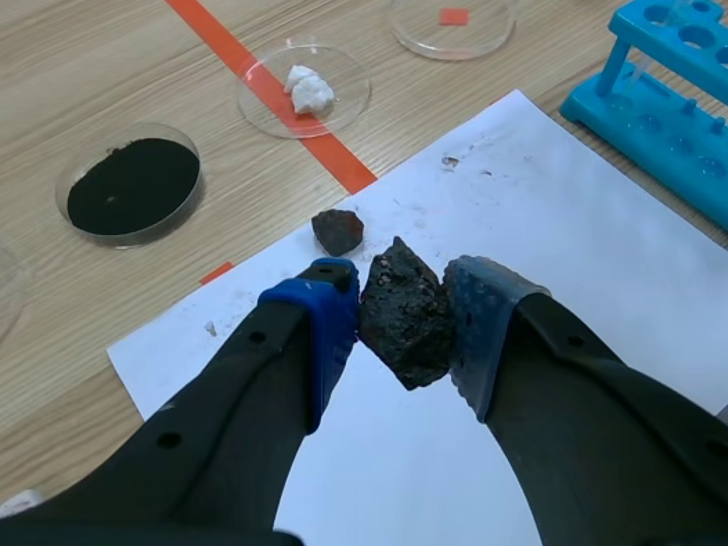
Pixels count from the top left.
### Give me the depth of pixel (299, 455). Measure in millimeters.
about 252 mm

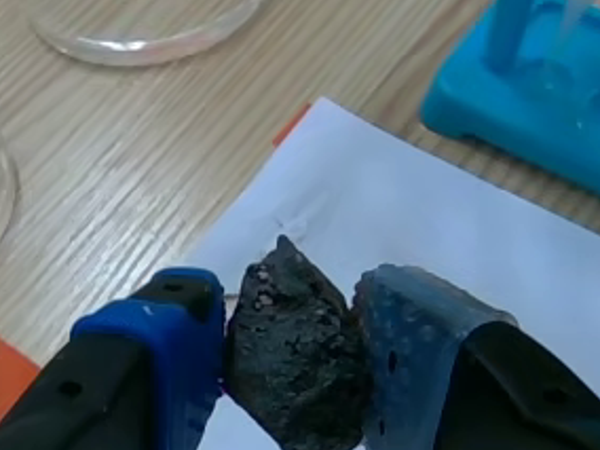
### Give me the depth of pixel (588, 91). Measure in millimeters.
about 245 mm

